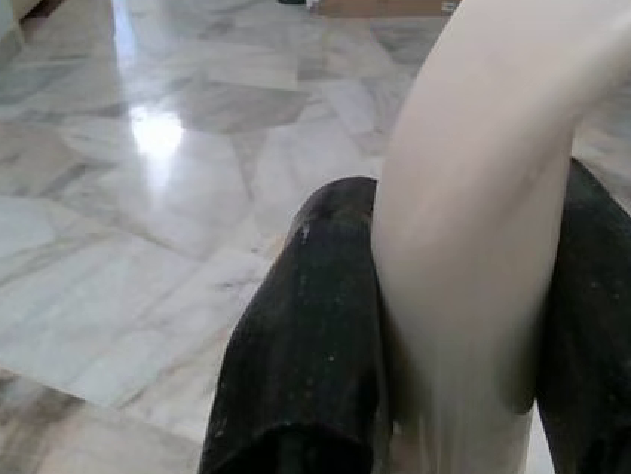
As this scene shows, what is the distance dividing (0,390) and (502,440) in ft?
3.748

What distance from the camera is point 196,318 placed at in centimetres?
113.8

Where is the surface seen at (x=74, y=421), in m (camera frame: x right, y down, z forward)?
(-0.370, 0.284, 0.998)

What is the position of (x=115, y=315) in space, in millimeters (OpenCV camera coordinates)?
(-364, 142, 1161)

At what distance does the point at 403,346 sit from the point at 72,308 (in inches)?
48.14

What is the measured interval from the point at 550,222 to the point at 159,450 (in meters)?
0.974

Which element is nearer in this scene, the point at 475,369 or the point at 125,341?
the point at 475,369

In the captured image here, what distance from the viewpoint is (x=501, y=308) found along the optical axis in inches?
2.44

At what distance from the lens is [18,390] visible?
105.6 cm

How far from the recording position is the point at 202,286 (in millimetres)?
1203

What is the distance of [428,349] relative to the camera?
6.6 cm

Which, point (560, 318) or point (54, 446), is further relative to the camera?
point (54, 446)

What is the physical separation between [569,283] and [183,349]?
1.065 metres

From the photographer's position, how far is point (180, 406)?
3.268 ft

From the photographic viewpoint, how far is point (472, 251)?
0.188 ft

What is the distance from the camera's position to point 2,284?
4.141 feet

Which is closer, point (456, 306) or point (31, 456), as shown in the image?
point (456, 306)
